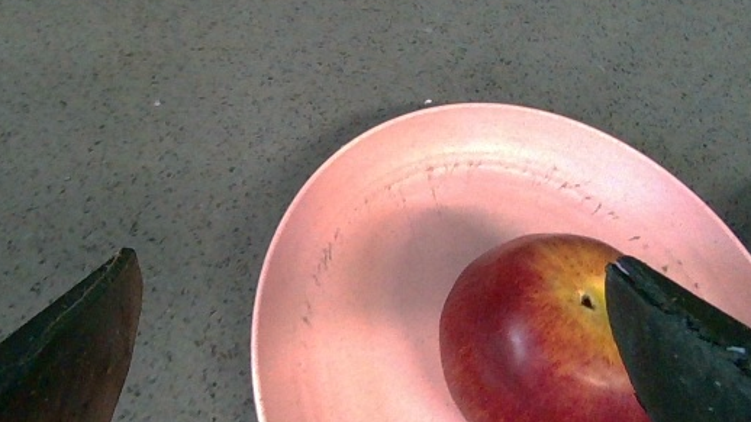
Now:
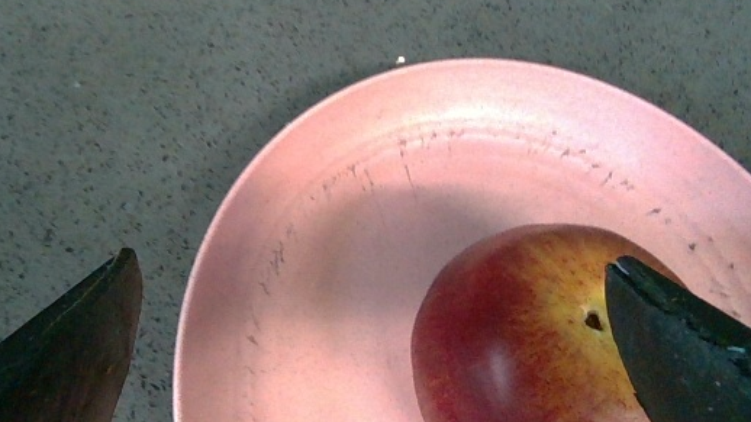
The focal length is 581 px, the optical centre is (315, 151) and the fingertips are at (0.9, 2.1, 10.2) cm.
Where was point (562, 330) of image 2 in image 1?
[563, 305]
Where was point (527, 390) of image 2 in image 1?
[536, 349]
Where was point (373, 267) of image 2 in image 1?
[404, 267]
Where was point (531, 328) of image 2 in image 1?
[540, 303]
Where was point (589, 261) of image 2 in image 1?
[584, 259]
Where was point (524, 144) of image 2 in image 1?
[529, 176]
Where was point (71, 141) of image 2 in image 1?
[153, 150]
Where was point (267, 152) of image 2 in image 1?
[323, 169]
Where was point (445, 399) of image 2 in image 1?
[470, 362]
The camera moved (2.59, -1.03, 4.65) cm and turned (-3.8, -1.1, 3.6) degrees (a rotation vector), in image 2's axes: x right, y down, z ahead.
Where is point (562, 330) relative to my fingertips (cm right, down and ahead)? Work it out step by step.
In image 1: (563, 305)
Lens distortion: small
Corrected for the turn = (563, 305) rotated by (3.8, 1.1, -3.6) degrees = (581, 250)
Disparity in y = 250 - 330 = -80 px
Pixels from centre = 250 - 151 = 99 px
Depth = (focal length * move down - pixels from centre * move ahead) / disparity = (581 * (-1.03) - 99 * 4.65) / (-80) = (-598.43 - 460.35) / (-80) = -1058.78 / (-80) = 13.2 cm
Right of the camera = (x - centre x) * depth / focal length = (562 - 315) * 13.2 / 581 = 5.6 cm
Down from the camera = (y - centre y) * depth / focal length = (330 - 151) * 13.2 / 581 = 4.1 cm
Offset = (right, down, depth) - fingertips = (5.6, 4.1, 13.2) - (0.9, 2.1, 10.2) = (4.7, 2.0, 3.0) cm
Between the fingers? no
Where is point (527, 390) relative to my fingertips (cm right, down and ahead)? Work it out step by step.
In image 1: (536, 349)
Lens distortion: small
Corrected for the turn = (536, 349) rotated by (3.8, 1.1, -3.6) degrees = (555, 294)
Disparity in y = 294 - 390 = -96 px
Pixels from centre = 294 - 151 = 143 px
Depth = (focal length * move down - pixels from centre * move ahead) / disparity = (581 * (-1.03) - 143 * 4.65) / (-96) = (-598.43 - 664.95) / (-96) = -1263.38 / (-96) = 13.2 cm
Right of the camera = (x - centre x) * depth / focal length = (527 - 315) * 13.2 / 581 = 4.8 cm
Down from the camera = (y - centre y) * depth / focal length = (390 - 151) * 13.2 / 581 = 5.4 cm
Offset = (right, down, depth) - fingertips = (4.8, 5.4, 13.2) - (0.9, 2.1, 10.2) = (3.9, 3.3, 3.0) cm
Between the fingers? no
